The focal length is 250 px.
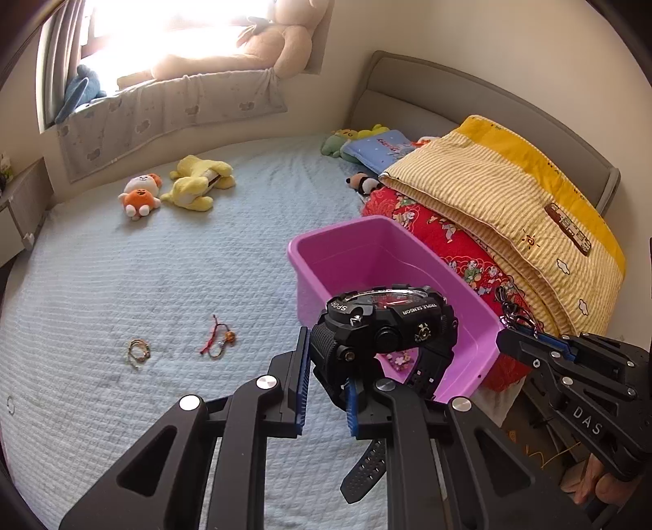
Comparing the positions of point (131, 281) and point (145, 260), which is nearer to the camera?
point (131, 281)

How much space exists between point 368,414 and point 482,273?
48.0 cm

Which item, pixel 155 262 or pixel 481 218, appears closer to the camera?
pixel 481 218

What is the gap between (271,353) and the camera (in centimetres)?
45.6

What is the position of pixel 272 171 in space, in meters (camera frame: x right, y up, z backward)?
(-0.221, 0.419, -0.954)

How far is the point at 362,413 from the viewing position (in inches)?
2.75

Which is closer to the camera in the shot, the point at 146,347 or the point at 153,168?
the point at 146,347

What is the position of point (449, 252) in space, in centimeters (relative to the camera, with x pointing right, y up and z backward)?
(26.5, 4.4, -49.3)

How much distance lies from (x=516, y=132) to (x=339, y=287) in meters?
0.966

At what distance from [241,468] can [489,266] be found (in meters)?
0.531

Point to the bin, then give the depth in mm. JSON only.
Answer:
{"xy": [354, 241], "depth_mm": 507}

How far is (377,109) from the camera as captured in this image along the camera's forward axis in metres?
1.184

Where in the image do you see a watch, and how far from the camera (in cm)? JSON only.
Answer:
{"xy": [387, 321], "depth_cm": 8.8}

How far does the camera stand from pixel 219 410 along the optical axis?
6.8 cm

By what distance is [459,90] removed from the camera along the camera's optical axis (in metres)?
0.810

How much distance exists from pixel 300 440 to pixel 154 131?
124.4cm

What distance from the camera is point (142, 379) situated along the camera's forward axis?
35.0cm

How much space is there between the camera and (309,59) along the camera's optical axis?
98.5 centimetres

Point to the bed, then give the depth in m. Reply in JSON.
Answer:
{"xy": [122, 285], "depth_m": 0.468}

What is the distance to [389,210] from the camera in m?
0.620
